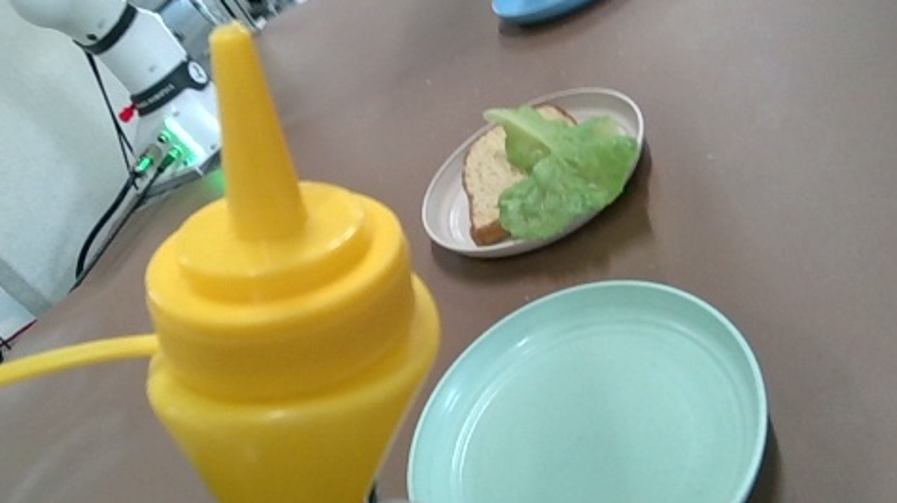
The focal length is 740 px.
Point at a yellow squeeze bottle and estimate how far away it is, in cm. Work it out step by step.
Location: (294, 314)
Edge pixels: (151, 309), (421, 383)
Size in pixels = √((421 − 151)² + (383 − 309)²) = 280 px
Physical size ≈ 3.6 cm
Depth = focal length × physical size / size in pixels = 740 × 3.6 / 280 = 9.5 cm
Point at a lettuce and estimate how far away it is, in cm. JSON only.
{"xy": [576, 165], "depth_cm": 53.4}
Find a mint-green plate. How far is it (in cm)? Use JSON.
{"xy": [597, 428], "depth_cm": 39.8}
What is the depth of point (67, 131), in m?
1.413
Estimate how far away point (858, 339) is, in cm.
36.0
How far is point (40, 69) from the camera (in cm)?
141.4
